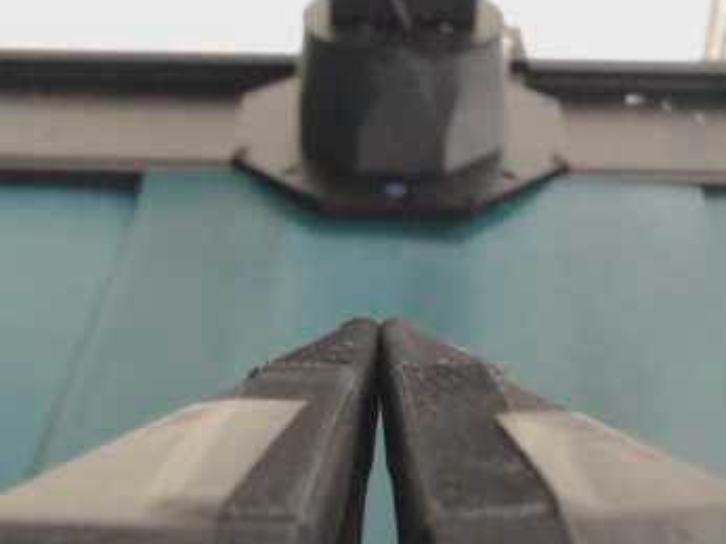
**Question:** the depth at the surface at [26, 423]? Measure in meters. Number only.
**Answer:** 0.628

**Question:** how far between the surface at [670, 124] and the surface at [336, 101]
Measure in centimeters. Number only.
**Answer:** 24.5

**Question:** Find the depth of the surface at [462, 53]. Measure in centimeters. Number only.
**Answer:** 78.9

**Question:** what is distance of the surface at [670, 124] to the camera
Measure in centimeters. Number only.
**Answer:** 90.8

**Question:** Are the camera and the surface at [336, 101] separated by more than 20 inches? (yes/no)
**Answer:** yes

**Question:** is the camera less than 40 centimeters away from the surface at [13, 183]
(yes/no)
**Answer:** no

